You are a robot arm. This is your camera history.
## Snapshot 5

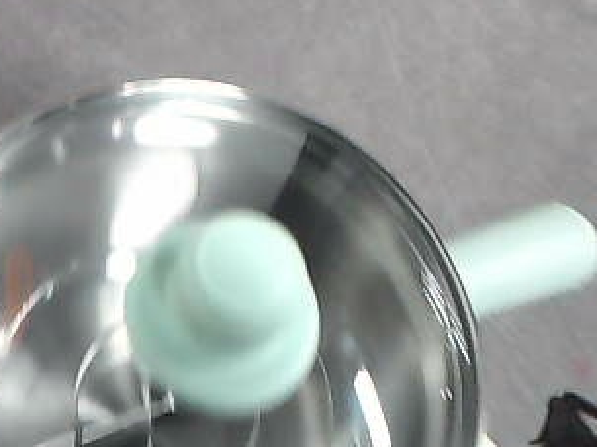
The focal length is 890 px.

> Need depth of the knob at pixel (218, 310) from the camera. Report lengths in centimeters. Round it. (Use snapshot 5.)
roughly 20 centimetres
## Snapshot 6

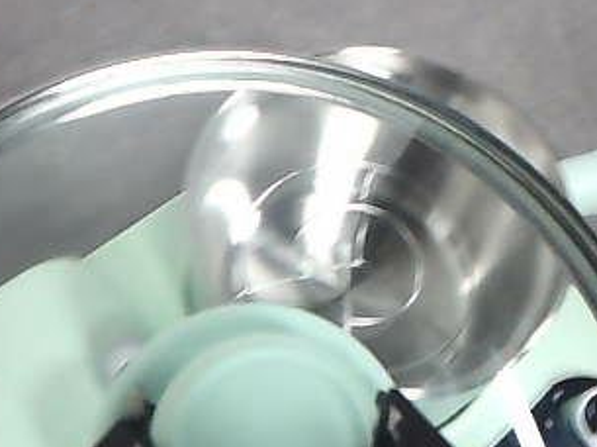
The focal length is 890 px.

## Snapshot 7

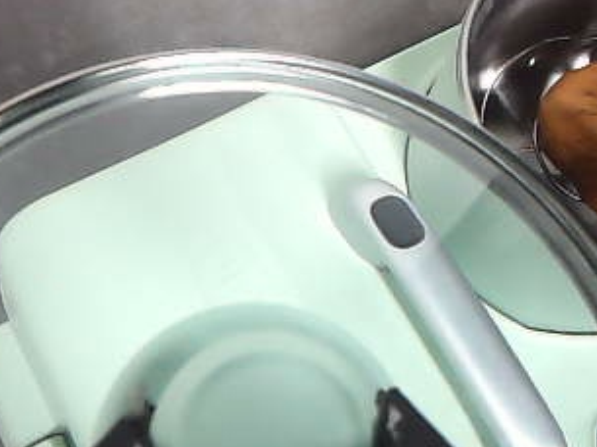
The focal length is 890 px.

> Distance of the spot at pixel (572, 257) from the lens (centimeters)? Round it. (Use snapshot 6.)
roughly 18 centimetres
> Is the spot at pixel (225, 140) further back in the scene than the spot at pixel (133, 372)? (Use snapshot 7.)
yes
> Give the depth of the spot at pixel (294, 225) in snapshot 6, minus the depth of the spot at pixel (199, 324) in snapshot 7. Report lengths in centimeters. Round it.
9 centimetres
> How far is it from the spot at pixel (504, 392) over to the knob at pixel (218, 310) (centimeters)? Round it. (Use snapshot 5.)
roughly 26 centimetres
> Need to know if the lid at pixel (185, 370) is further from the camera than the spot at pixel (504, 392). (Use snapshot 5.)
no
